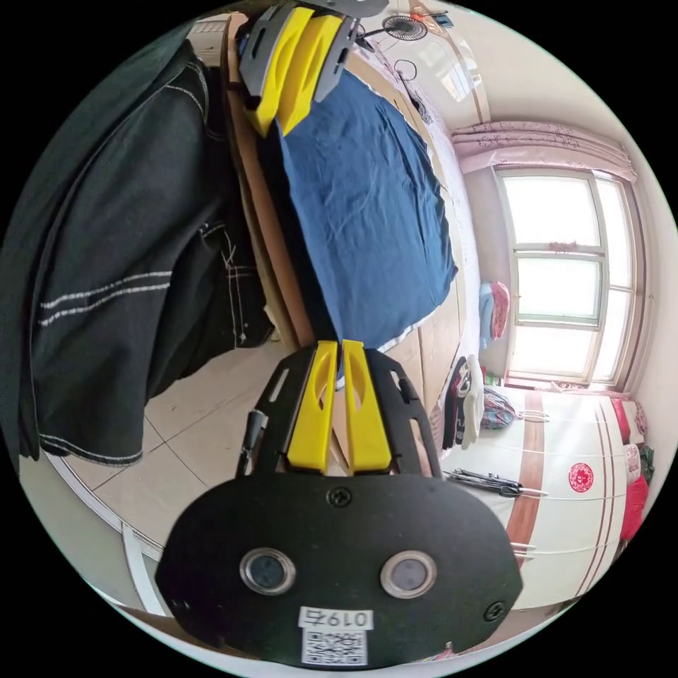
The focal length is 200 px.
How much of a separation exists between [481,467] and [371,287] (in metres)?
1.987

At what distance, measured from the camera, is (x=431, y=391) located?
0.489 metres

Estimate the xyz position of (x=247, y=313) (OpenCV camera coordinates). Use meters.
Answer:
(-0.085, -0.028, 0.166)

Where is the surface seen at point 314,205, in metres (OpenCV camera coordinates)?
(-0.027, -0.137, 0.167)

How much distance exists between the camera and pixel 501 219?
151.2cm

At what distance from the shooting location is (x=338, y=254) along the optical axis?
0.198 meters

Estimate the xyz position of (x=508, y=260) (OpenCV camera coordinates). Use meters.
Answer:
(1.909, -0.973, 1.666)

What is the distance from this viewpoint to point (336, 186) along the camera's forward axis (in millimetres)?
183

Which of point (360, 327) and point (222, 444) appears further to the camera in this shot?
point (222, 444)

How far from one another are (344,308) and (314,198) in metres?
0.119

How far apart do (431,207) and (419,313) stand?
0.323m

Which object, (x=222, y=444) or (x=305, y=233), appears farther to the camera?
(x=222, y=444)

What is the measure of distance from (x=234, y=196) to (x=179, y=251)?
0.218 ft

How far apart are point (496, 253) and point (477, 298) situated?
77.1cm

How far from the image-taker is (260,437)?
0.066 m

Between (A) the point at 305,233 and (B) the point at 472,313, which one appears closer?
(A) the point at 305,233

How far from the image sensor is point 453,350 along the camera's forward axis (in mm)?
679

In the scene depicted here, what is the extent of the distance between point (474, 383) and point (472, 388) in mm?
31

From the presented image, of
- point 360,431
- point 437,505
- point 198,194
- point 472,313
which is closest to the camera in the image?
point 437,505

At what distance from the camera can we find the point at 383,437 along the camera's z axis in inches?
2.61

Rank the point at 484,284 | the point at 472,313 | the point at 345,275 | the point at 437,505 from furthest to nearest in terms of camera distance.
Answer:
the point at 484,284, the point at 472,313, the point at 345,275, the point at 437,505

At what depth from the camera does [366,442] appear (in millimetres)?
65

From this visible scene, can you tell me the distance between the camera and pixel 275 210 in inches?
5.60
